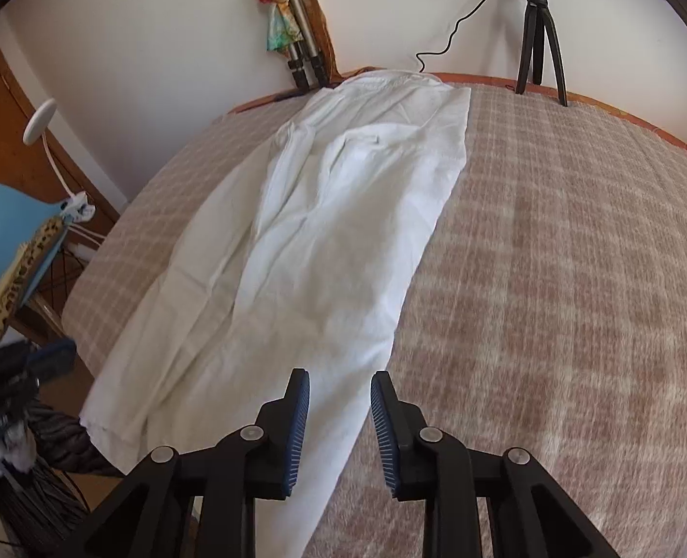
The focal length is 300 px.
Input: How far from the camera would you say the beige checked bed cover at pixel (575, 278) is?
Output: around 6.0 inches
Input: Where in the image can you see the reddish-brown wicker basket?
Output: I can't tell, because I don't see any reddish-brown wicker basket.
